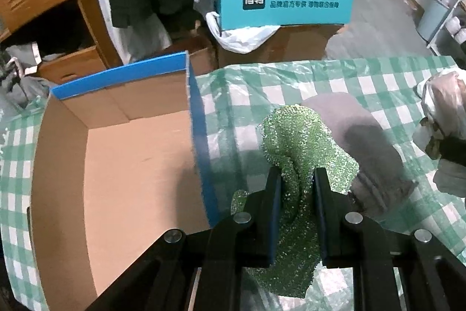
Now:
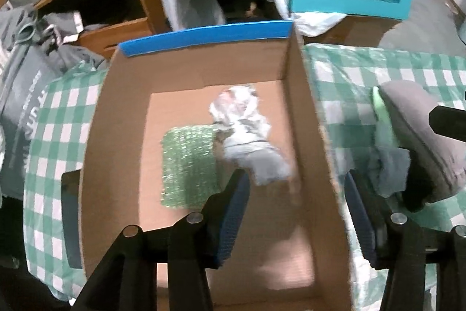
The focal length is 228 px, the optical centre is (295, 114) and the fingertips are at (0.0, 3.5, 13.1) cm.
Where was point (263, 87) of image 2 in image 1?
[178, 117]
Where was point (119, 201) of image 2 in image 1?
[68, 234]
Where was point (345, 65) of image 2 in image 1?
[264, 84]
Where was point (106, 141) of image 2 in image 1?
[49, 180]
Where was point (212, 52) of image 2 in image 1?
[125, 90]
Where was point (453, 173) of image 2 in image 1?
[385, 194]
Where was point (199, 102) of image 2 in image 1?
[126, 136]
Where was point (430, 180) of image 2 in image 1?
[359, 202]
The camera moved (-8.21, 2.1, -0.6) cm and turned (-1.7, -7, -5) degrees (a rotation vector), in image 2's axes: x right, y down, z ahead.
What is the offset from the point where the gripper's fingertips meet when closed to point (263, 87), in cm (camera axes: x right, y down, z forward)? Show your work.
Match in image 1: (178, 117)
Lens distortion: too large to triangulate
Estimated depth ≈ 32.6 cm
Right of the camera = (x - centre x) × depth / focal length = (263 - 295) × 32.6 / 228 = -4.6 cm
Down from the camera = (y - centre y) × depth / focal length = (87 - 114) × 32.6 / 228 = -3.9 cm
Offset = (right, down, depth) - fingertips = (-4.6, -3.9, 32.6) - (0.0, 3.5, 13.1) = (-4.6, -7.4, 19.5) cm
If I closed now, would that point be between the fingertips? no
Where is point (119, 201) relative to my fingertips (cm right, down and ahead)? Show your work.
Match in image 1: (68, 234)
Lens distortion: too large to triangulate
Estimated depth ≈ 18.7 cm
Right of the camera ≈ -19.9 cm
Down from the camera ≈ 9.8 cm
Offset = (right, down, depth) - fingertips = (-19.9, 9.8, 18.7) - (0.0, 3.5, 13.1) = (-19.9, 6.3, 5.6) cm
If I closed now, would that point be between the fingertips? no
